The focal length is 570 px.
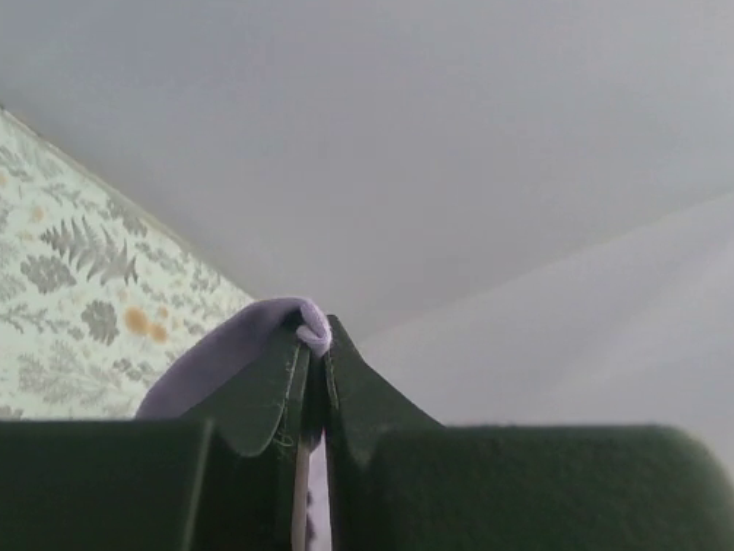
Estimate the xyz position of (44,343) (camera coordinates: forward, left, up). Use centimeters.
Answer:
(63.4, 37.4, -7.9)

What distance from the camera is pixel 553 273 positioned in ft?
3.60

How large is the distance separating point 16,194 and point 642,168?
915 mm

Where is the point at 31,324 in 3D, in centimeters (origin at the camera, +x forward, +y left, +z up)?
(62.7, 38.6, -5.7)

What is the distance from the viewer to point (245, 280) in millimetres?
1060

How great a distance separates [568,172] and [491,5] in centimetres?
32.6

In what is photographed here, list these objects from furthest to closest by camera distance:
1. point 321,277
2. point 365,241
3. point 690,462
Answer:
1. point 321,277
2. point 365,241
3. point 690,462

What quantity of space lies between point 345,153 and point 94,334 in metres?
0.43

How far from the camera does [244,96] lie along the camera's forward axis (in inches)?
29.97

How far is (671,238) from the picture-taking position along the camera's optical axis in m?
1.01

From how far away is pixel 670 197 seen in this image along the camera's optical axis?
0.99m

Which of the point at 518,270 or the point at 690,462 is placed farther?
the point at 518,270

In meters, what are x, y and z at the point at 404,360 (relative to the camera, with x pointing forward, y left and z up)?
(1.171, -0.074, -0.171)

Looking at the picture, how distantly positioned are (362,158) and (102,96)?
0.38 metres

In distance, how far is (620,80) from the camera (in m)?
0.81

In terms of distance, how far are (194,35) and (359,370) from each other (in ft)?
2.29

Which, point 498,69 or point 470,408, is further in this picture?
point 470,408

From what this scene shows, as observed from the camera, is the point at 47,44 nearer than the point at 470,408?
Yes

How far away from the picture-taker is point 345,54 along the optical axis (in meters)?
0.73

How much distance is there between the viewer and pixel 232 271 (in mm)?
1038

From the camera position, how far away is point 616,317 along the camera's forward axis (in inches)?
39.31

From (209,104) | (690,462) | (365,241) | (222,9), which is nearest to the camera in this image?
(690,462)

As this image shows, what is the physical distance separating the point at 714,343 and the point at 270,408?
0.98 meters
